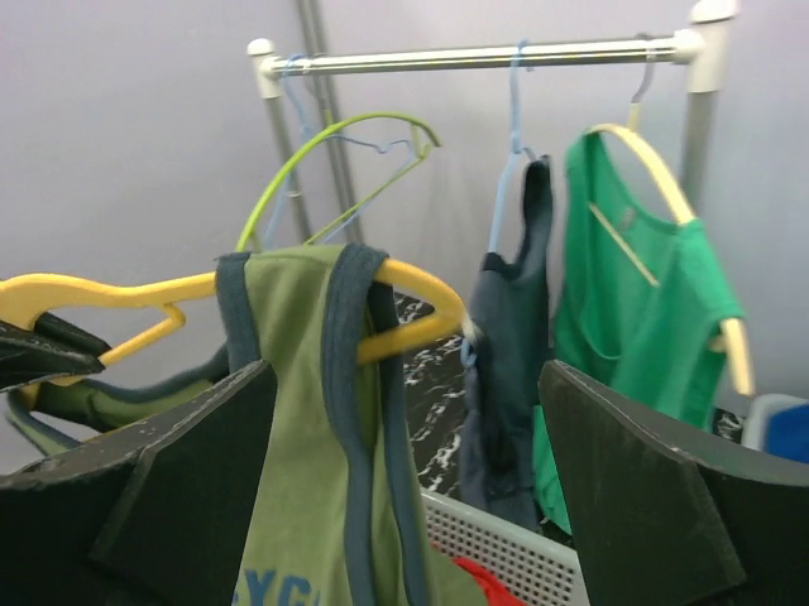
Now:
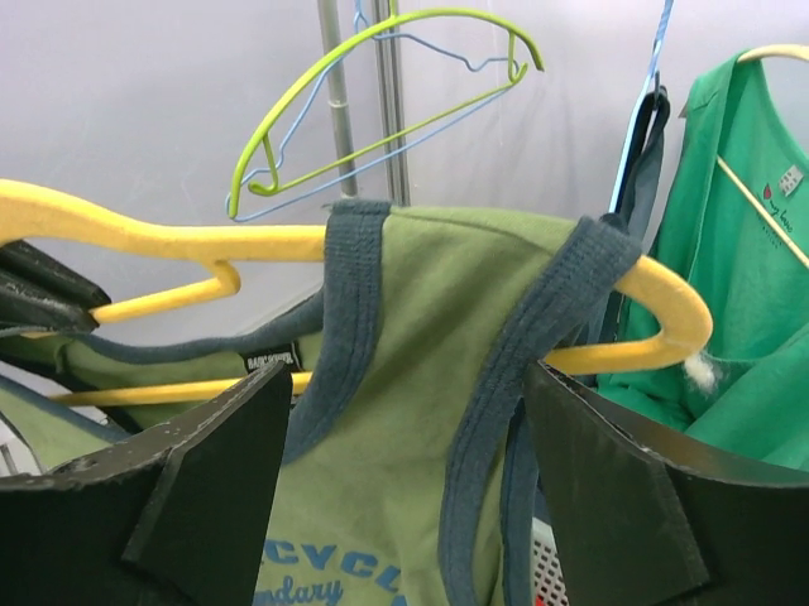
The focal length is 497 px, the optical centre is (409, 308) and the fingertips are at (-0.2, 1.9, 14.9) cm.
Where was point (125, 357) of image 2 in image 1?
[131, 399]
